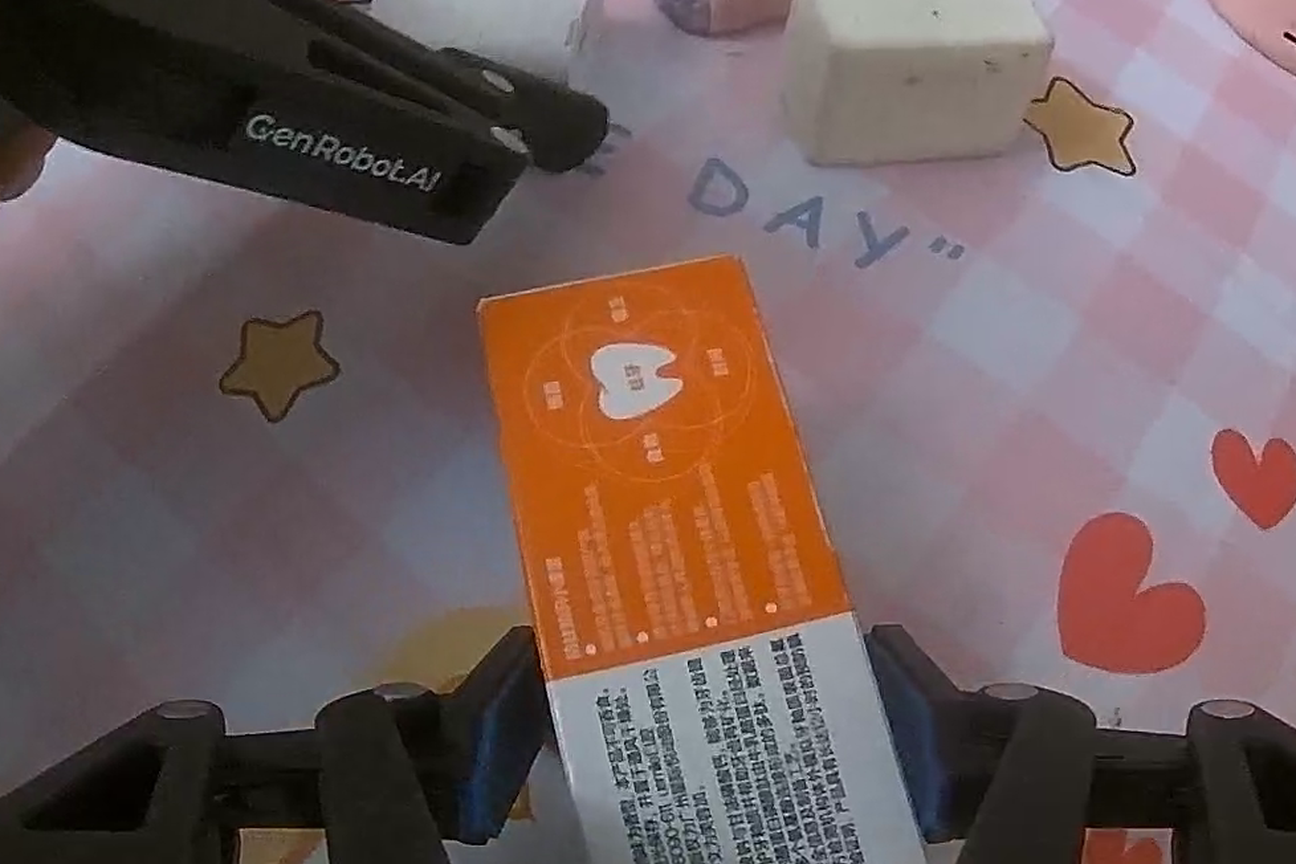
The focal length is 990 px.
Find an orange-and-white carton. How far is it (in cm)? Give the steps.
Pixel: (714, 700)
Edge pixels: (545, 669), (845, 584)
Apparent span = sqrt((845 - 545)^2 + (669 - 584)^2) = 312 px
True span ≈ 3.6 cm
Distance from the camera = focal length * true span / apparent span = 990 * 3.6 / 312 = 11.4 cm
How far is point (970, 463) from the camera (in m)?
0.192
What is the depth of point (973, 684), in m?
0.172
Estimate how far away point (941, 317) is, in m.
0.207
